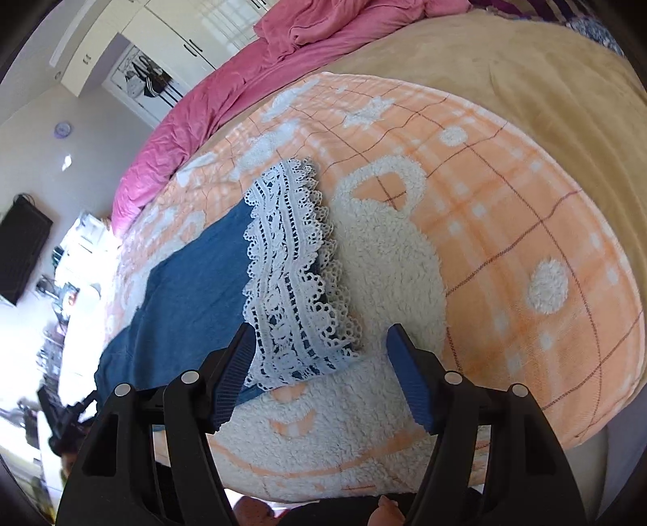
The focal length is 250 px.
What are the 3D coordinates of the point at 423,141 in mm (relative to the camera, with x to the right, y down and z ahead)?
(84, -102, 172)

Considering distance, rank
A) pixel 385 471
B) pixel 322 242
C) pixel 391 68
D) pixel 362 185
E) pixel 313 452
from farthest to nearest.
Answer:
pixel 391 68, pixel 362 185, pixel 322 242, pixel 313 452, pixel 385 471

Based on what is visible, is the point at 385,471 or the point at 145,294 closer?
the point at 385,471

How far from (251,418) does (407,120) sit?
278 millimetres

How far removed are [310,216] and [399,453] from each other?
158 mm

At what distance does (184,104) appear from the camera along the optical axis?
66.3 cm

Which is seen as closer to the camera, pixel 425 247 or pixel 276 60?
pixel 425 247

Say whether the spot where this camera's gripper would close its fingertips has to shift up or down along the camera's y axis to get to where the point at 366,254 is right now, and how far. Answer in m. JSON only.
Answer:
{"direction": "up", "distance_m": 0.044}

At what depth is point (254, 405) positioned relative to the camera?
0.463ft

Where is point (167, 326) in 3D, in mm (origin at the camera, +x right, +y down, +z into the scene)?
(-174, 67, 236)

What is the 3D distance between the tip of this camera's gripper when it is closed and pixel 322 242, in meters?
0.060

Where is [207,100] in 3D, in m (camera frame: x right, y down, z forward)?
(-0.387, -0.562, 0.638)

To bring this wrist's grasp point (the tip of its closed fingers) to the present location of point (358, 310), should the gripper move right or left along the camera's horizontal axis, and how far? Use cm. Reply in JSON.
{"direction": "right", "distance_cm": 1.9}

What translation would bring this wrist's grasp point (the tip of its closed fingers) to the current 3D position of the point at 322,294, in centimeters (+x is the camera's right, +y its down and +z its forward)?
(0.0, -2.1, 0.6)

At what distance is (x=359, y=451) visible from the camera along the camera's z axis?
3.95 inches

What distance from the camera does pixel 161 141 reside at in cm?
70.9

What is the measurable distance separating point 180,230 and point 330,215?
0.335m

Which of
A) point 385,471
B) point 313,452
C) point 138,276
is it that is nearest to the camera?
point 385,471

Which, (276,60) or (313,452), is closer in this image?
(313,452)

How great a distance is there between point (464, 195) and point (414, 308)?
78 millimetres

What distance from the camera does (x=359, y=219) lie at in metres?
0.168

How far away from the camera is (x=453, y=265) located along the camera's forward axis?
11.8 cm

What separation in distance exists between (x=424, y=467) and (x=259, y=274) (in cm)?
15.7

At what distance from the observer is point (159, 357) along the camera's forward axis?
0.219m

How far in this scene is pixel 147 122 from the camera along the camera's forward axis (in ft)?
7.821

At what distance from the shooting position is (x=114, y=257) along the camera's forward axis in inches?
32.44

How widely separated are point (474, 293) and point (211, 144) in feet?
2.555
